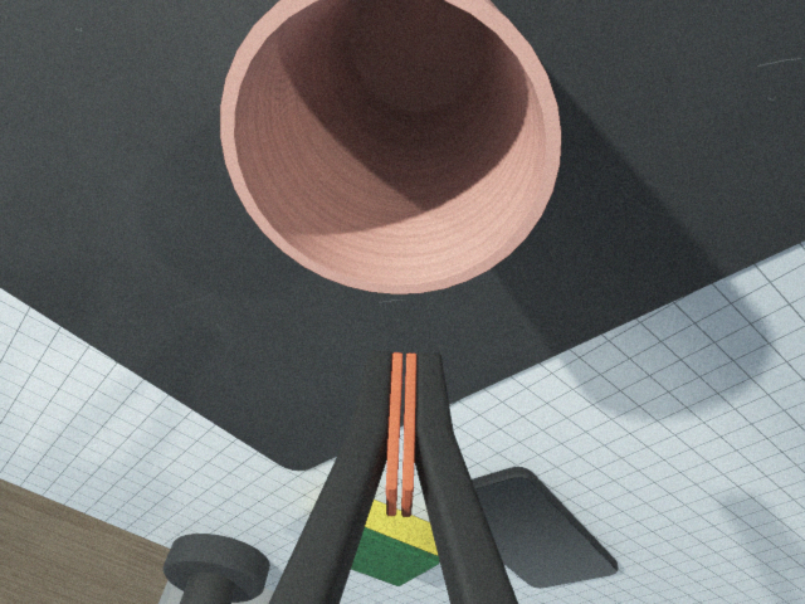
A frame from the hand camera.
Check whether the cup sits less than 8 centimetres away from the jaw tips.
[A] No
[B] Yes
A
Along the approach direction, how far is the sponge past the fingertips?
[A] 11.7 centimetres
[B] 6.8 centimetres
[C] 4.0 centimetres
B
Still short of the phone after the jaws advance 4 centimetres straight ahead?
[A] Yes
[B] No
A
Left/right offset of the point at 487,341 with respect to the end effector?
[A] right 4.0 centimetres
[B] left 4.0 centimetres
A
